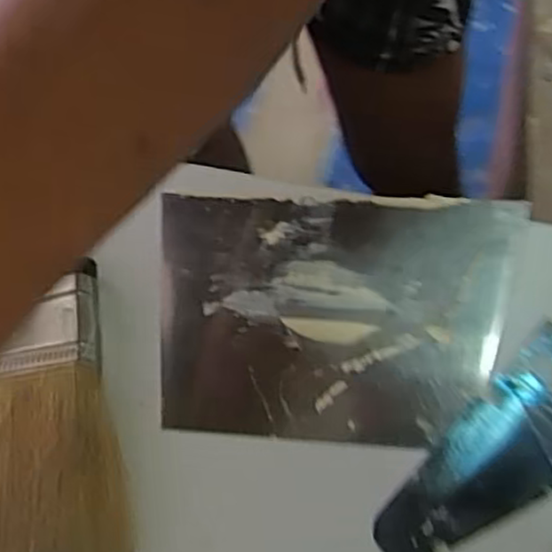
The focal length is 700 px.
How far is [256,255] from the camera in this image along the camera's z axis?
0.926 feet

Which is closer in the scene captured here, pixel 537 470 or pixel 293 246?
pixel 537 470

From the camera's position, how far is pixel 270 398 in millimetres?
255

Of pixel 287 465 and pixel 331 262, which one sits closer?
pixel 287 465

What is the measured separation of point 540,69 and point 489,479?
399 millimetres

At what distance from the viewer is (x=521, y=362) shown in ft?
0.807

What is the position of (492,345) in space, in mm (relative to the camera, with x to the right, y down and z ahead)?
(79, 26, 252)

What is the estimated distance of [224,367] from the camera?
265 millimetres

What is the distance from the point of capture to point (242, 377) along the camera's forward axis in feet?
0.859

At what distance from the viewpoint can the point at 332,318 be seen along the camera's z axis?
263 millimetres

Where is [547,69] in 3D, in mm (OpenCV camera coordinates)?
(200, -148, 534)

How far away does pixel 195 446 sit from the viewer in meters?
0.254

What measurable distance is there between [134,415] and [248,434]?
44mm

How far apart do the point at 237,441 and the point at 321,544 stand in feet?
0.159

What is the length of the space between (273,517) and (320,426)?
0.120ft

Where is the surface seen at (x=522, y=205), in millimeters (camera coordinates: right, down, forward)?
(95, -26, 272)

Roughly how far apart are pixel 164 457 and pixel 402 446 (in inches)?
3.43

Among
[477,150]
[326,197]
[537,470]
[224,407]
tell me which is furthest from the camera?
[477,150]

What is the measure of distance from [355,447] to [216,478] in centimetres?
5.2

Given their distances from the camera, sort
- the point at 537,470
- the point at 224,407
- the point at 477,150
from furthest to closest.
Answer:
the point at 477,150, the point at 224,407, the point at 537,470

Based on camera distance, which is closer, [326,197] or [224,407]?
[224,407]

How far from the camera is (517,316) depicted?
9.99 inches

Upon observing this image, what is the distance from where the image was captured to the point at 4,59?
16.1 centimetres
